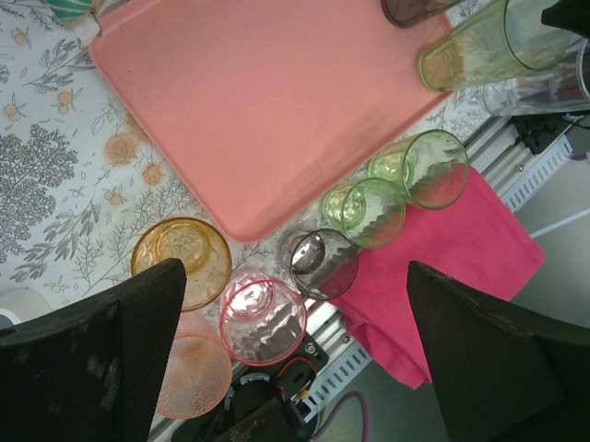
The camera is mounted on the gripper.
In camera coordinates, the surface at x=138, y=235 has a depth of 380 millimetres.
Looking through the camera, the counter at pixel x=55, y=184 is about 352 millimetres away.
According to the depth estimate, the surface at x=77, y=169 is 357 millimetres from the camera.
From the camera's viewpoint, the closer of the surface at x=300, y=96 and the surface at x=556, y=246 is the surface at x=300, y=96.
